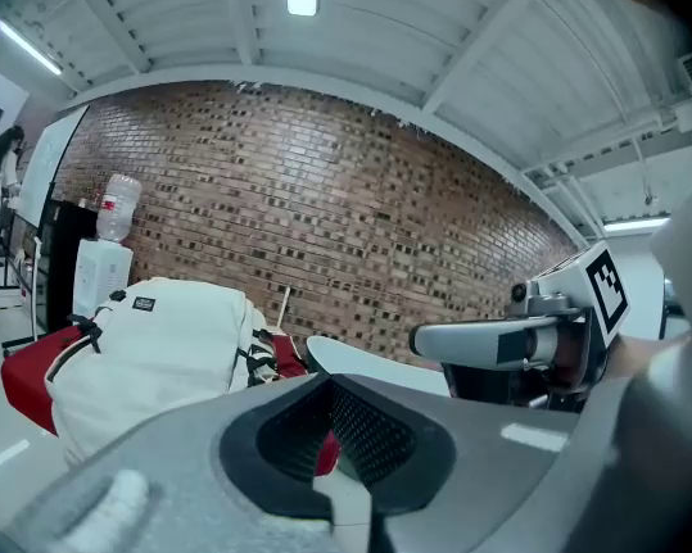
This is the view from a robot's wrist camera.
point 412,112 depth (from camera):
1.360 m
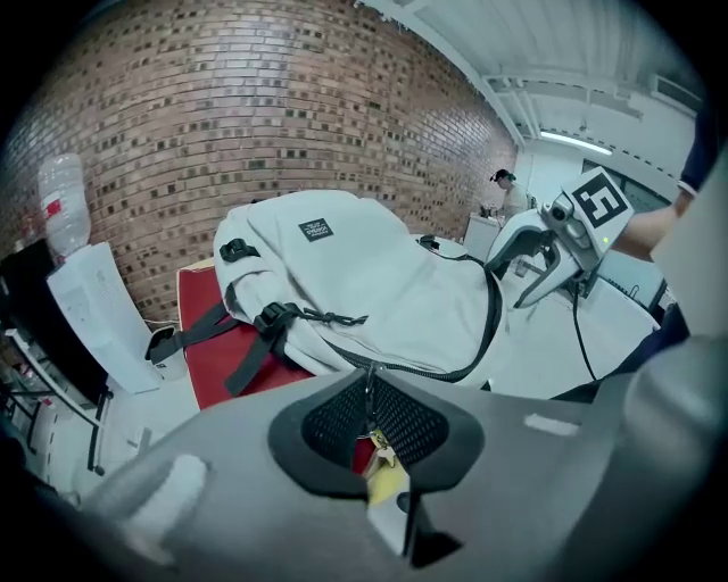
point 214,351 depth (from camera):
0.167 m
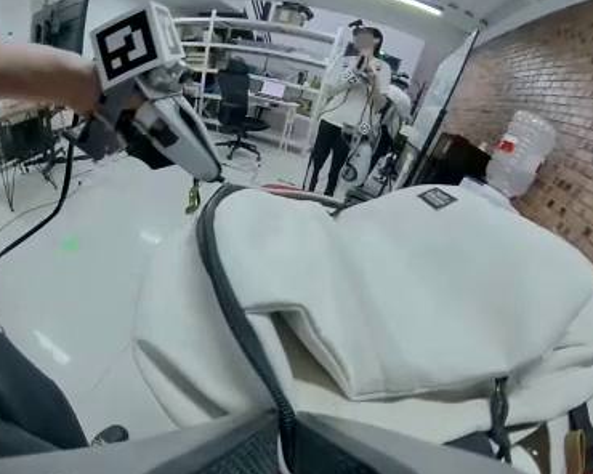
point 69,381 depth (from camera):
0.636 m
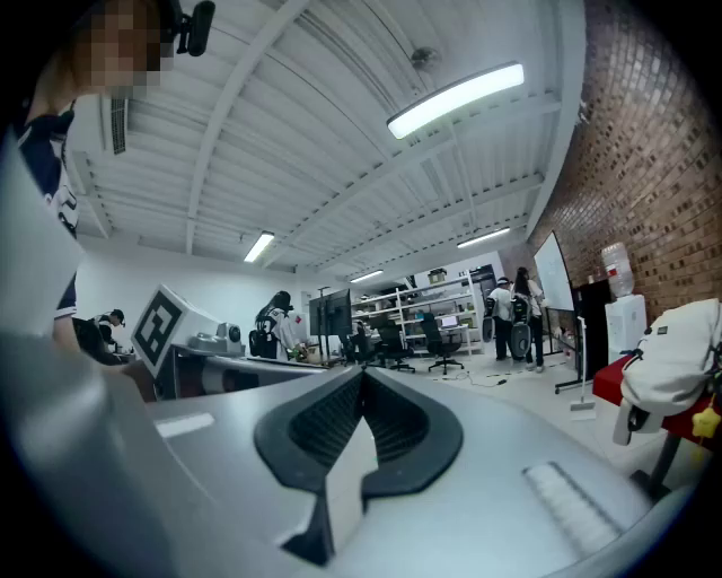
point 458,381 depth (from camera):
2.205 m
